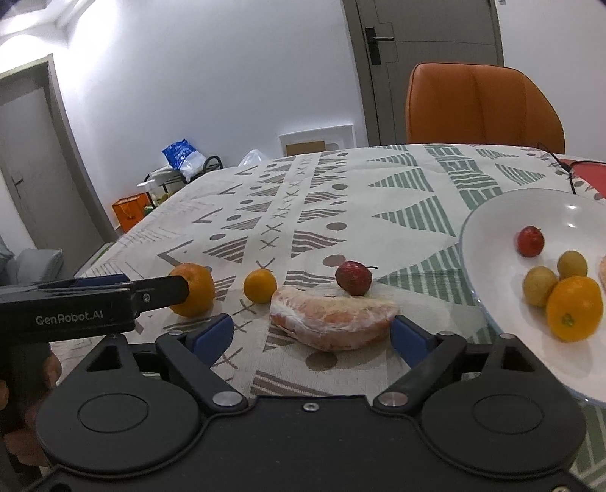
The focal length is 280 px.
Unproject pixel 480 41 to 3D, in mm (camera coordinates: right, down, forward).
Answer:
(936, -1156, 1022)

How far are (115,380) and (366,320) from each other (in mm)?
128

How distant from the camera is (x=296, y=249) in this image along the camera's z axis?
0.249 meters

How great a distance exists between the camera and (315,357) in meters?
0.159

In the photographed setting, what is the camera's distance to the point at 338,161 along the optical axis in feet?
1.401

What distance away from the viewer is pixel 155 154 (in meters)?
1.864

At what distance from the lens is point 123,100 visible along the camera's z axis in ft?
5.314

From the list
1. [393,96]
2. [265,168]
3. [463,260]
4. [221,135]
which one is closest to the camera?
[463,260]

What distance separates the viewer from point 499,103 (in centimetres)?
54.7

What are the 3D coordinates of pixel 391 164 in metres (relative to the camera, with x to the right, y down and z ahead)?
(0.111, -0.119, 0.369)

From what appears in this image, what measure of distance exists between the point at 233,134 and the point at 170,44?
836mm

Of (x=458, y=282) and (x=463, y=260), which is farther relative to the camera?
(x=458, y=282)

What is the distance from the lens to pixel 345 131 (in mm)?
1525

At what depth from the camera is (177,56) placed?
1396mm

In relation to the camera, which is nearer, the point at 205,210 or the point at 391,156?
the point at 205,210

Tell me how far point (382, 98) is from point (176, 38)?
1.402 metres

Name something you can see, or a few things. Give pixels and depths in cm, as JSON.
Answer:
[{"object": "dark red fruit", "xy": [353, 277], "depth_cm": 18.5}, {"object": "white plate", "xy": [489, 223], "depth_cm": 17.9}, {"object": "peeled pomelo segment", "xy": [333, 319], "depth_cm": 15.7}]

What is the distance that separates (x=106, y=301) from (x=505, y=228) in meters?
0.262
